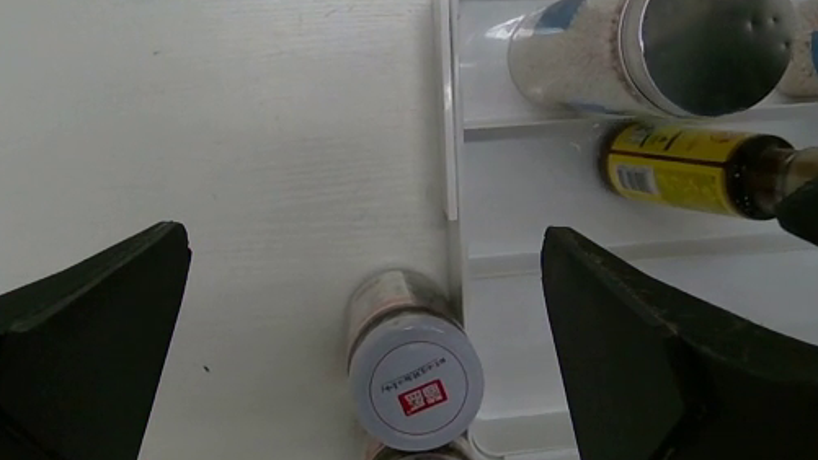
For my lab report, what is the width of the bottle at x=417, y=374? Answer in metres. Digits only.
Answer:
0.059
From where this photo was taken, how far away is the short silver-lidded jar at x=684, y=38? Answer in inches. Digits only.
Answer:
8.4
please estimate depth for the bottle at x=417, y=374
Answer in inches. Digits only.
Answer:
11.3
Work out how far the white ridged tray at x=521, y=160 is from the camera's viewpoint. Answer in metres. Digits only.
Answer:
0.370
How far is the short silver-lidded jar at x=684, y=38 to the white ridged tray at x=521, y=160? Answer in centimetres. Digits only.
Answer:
16.2
